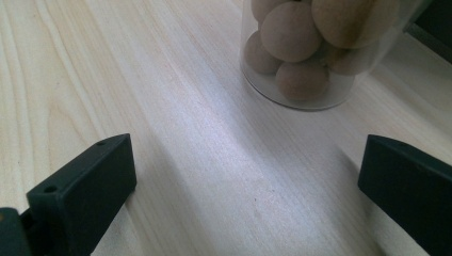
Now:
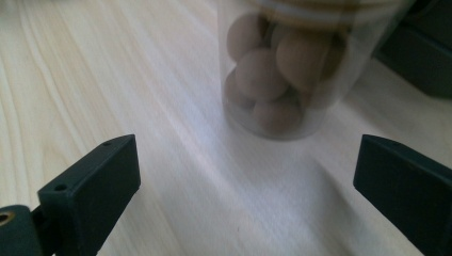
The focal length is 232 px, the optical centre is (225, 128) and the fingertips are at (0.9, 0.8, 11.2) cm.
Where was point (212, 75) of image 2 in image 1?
[231, 41]
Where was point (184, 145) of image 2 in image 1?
[199, 109]
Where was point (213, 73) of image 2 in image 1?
[232, 39]
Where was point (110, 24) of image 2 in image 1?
out of view
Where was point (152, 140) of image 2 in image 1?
[165, 103]
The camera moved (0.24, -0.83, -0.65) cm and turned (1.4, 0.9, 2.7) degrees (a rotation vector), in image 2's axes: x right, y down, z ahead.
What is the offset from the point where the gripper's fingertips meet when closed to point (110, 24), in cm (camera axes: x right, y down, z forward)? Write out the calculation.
In image 1: out of view, so can't triangulate
Estimated depth: about 16.1 cm
Right of the camera = (x - centre x) * depth / focal length = (110 - 225) * 16.1 / 232 = -8.0 cm
Down from the camera = (y - centre y) * depth / focal length = (24 - 128) * 16.1 / 232 = -7.2 cm
From the fingertips = (right, down, depth) - fingertips = (-8.0, -7.2, 16.1) - (0.9, 0.8, 11.2) = (-8.9, -8.0, 4.9) cm
Between the fingers? no
